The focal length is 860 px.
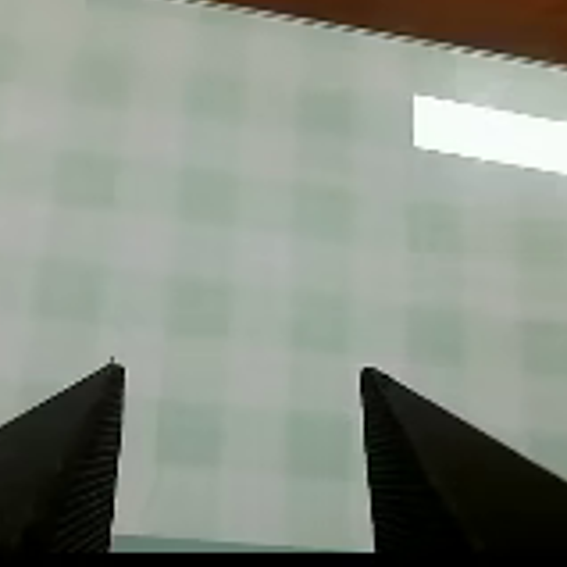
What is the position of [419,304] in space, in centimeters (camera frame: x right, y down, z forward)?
(8.8, 1.4, 55.9)

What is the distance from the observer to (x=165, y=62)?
0.588 meters

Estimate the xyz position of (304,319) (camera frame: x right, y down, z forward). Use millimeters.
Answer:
(13, 22, 537)

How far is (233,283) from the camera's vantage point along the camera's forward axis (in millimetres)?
535

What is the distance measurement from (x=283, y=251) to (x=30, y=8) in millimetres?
243

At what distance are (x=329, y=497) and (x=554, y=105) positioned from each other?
0.347 metres

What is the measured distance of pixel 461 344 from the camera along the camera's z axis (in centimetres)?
55.7

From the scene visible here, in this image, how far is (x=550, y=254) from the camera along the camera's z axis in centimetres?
59.7

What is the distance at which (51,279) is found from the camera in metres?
0.508

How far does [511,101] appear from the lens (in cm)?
64.1

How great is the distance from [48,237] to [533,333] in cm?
31.9

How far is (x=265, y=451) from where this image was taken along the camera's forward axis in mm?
499

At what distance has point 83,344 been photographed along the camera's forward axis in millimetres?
498

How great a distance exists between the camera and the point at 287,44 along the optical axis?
0.616 m

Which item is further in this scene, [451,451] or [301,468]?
[301,468]

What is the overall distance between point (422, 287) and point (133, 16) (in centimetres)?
27.6

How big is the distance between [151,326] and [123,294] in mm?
27

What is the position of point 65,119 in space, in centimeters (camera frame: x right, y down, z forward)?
(-14.2, -10.7, 55.3)

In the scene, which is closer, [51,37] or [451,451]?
[451,451]

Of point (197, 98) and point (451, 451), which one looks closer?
point (451, 451)

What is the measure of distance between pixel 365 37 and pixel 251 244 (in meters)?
0.198
